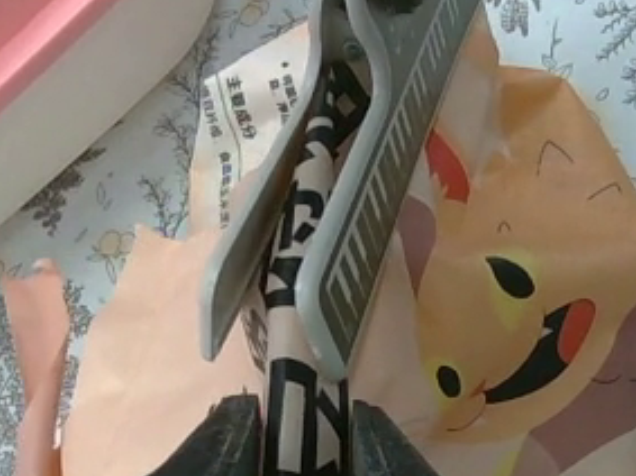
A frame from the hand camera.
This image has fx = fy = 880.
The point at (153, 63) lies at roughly 33.5 centimetres from the camera.
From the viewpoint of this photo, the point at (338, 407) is 13.5 centimetres away.
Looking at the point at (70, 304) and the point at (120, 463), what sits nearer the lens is the point at (120, 463).
